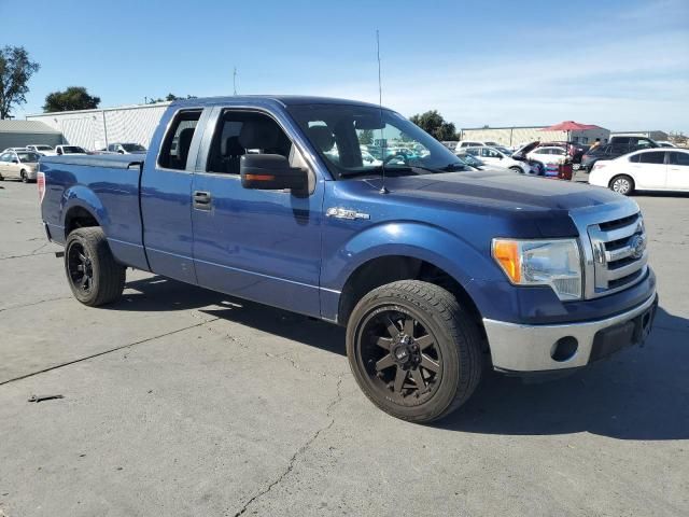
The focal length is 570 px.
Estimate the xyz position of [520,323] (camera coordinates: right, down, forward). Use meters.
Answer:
(0.92, 0.34, 2.98)

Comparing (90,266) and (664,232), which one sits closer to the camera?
(90,266)

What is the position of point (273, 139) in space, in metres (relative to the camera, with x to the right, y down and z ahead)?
(-0.52, -0.88, 4.24)

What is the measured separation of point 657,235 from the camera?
10.4 m

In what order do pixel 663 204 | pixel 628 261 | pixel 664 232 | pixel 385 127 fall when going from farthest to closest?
pixel 663 204, pixel 664 232, pixel 385 127, pixel 628 261

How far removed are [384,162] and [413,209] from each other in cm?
92

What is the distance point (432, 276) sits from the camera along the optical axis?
3.67 metres

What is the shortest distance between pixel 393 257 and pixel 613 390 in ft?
5.91

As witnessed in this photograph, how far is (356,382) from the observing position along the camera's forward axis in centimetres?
387

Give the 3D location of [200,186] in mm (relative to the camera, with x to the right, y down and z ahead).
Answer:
(-1109, -552, 4406)

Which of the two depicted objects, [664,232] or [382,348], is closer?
[382,348]

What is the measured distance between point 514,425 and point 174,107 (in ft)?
12.2

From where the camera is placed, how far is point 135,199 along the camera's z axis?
5.00 meters

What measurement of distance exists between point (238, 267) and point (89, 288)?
230cm

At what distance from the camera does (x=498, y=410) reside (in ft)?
11.9

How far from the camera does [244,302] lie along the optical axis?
599cm

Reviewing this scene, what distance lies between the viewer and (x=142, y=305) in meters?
5.95

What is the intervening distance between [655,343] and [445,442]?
2543mm

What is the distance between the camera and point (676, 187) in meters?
17.7

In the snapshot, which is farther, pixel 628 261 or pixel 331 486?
pixel 628 261

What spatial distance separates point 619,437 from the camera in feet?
10.8

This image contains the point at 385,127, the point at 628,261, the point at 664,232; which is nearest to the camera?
the point at 628,261

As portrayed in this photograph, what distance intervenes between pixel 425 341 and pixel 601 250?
3.56 feet
